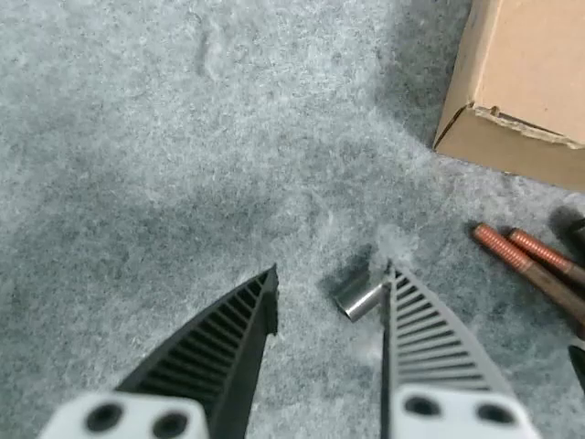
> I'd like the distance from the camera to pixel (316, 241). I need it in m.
0.204
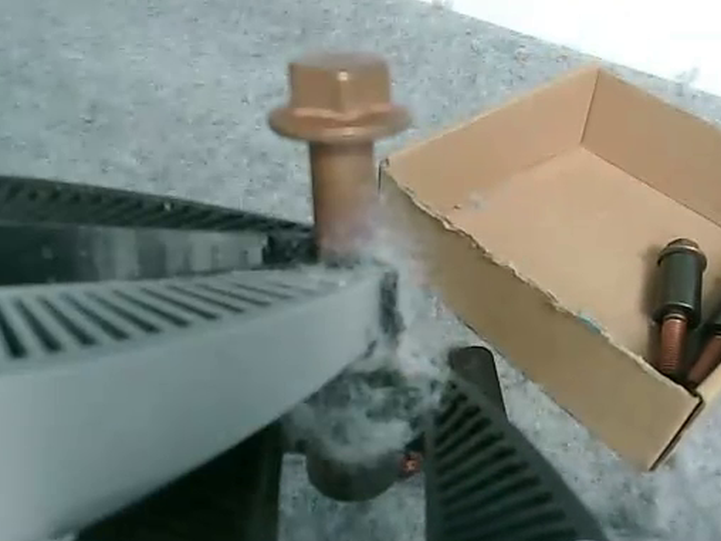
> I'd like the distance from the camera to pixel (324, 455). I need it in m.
0.116
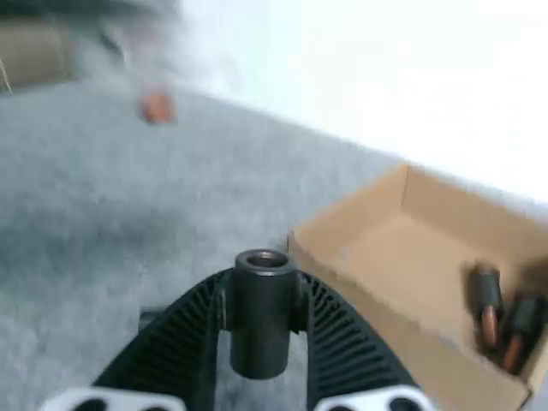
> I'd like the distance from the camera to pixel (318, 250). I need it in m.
0.299
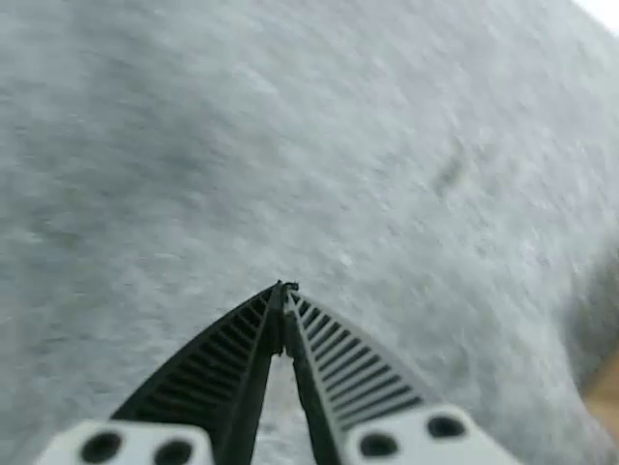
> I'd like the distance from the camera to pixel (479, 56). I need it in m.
0.293
